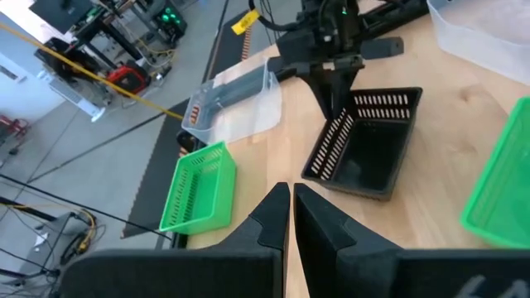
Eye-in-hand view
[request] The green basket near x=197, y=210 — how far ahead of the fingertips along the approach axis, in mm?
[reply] About 319 mm
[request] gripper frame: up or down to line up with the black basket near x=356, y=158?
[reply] Down
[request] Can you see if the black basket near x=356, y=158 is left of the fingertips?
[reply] Nope
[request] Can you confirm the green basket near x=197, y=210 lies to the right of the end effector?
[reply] Nope
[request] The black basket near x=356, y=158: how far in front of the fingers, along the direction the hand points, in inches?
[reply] About 10.3 in
